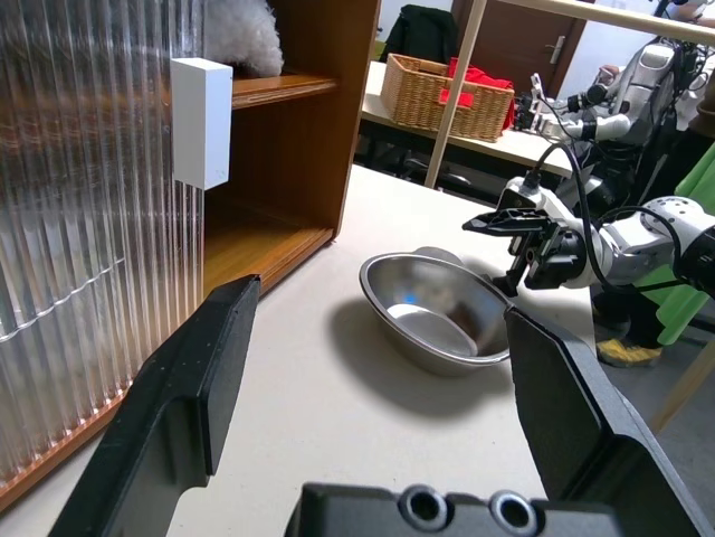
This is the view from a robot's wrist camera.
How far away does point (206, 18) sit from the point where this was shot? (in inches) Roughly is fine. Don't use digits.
eight inches

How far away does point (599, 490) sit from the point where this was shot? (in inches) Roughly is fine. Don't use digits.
three inches

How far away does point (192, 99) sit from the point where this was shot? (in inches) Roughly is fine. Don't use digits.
seven inches

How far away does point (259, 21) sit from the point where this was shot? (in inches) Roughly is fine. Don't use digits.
eleven inches

